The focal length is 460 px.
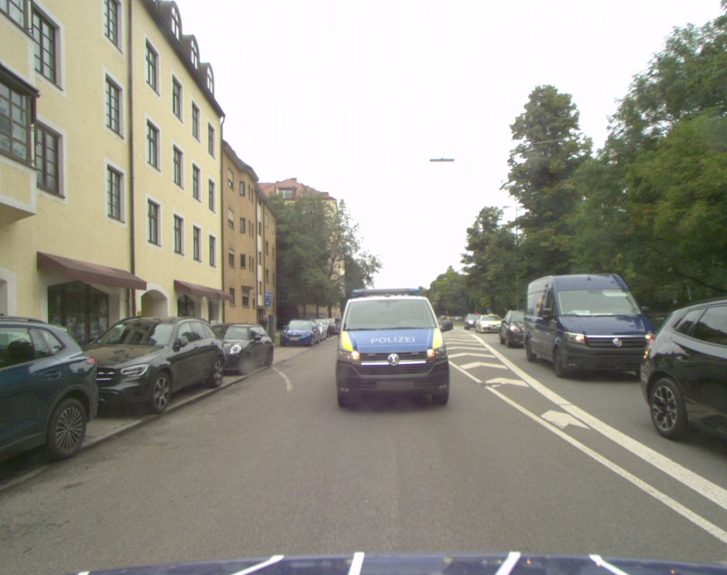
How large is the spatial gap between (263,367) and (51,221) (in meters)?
7.53

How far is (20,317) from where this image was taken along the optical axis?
1166 centimetres

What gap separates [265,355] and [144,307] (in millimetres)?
9541

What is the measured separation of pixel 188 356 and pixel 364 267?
170 feet

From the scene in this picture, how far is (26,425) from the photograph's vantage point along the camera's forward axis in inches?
177

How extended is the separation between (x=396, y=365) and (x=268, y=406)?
3.02 m

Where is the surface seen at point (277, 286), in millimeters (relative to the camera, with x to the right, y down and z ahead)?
(-9480, 52, 50364)

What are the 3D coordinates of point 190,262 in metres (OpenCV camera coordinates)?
(-9.05, -1.25, 24.10)

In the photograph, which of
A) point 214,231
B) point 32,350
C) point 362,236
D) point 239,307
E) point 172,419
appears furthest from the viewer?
point 362,236

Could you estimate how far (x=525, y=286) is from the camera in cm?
3996

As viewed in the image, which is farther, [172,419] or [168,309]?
[168,309]

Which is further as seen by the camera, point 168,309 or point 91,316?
point 168,309

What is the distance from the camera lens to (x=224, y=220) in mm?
30241

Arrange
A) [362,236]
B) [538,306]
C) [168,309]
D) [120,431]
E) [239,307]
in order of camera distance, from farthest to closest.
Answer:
[362,236] > [239,307] > [168,309] > [538,306] > [120,431]

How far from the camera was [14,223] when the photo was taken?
1100 cm

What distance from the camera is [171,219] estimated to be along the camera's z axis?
21.9 metres

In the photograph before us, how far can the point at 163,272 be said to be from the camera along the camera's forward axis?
2081 centimetres

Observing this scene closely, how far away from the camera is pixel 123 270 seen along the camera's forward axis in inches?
675

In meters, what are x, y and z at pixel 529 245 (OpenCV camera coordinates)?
(15.32, -3.81, 43.02)

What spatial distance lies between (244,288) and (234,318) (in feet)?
12.7

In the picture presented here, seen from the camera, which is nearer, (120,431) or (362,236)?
(120,431)

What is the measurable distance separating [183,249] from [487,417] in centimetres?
2015

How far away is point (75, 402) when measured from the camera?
5.28 metres
